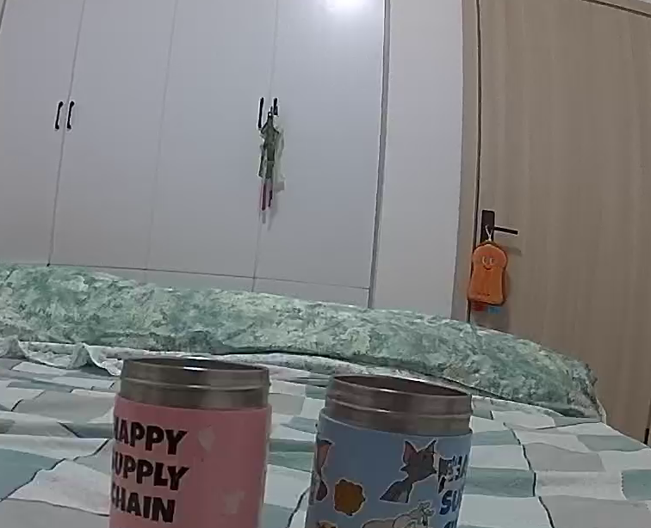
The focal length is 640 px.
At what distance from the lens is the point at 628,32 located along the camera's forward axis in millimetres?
2320

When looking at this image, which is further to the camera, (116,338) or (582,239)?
(582,239)

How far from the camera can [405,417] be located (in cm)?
28.5

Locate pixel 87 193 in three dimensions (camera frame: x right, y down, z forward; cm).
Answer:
(-92.1, -30.3, 240.4)

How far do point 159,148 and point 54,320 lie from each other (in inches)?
50.73

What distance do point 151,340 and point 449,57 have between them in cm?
173.9

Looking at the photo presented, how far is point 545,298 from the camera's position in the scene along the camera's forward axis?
2245mm

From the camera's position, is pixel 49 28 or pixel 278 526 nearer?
pixel 278 526

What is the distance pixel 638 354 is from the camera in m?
2.199

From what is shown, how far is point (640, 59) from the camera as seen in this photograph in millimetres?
2308

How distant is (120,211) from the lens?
7.827ft

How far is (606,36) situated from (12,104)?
2.466 meters

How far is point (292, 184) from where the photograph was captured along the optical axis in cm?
234.3

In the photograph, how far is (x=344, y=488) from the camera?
0.287 metres

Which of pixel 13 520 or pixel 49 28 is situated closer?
pixel 13 520

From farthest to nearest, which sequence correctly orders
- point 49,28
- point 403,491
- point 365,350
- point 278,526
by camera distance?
point 49,28
point 365,350
point 278,526
point 403,491

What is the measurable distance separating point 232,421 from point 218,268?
207.9cm

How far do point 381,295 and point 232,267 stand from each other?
21.54 inches

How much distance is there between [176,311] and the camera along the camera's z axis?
4.003 feet

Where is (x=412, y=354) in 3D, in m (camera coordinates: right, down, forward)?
(0.154, 0.155, 1.110)

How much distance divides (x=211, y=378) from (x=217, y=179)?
2.135m

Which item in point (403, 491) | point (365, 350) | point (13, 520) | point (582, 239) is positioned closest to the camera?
point (403, 491)

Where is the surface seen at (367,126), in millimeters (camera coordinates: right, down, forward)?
(163, -510, 2345)
